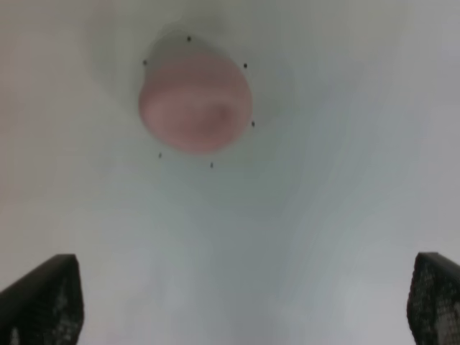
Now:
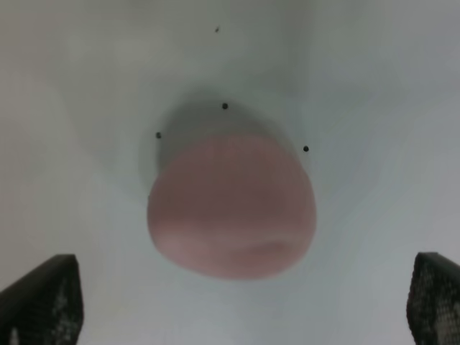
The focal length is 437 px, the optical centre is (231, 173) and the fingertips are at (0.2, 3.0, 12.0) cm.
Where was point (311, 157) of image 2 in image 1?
[249, 71]
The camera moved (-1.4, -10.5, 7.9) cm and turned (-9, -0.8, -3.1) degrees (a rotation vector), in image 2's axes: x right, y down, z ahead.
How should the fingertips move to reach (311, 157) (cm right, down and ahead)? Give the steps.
Match in image 1: (249, 71)
Lens distortion: small
Without the rotation = (249, 71) rotated by (9, 0.8, 3.1) degrees = (264, -3)
Parallax in y = -3 − 157 = -160 px
Pixels from centre = -3 − 173 = -176 px
Depth = (focal length × move down − pixels from centre × move ahead) ÷ parallax = (437 × (-10.5) − (-176) × 7.9) ÷ (-160) = (-4588.5 − (-1390.4)) ÷ (-160) = -3198.1 ÷ (-160) = 20.0 cm
Right of the camera = (x − centre x) × depth ÷ focal length = (311 − 231) × 20.0 ÷ 437 = 3.7 cm
Down from the camera = (y − centre y) × depth ÷ focal length = (157 − 173) × 20.0 ÷ 437 = -0.7 cm
From the fingertips = (right, down, depth) − fingertips = (3.7, -0.7, 20.0) − (0.2, 3.0, 12.0) = (3.5, -3.7, 8.0) cm
Would the fingertips close on that exact spot? no
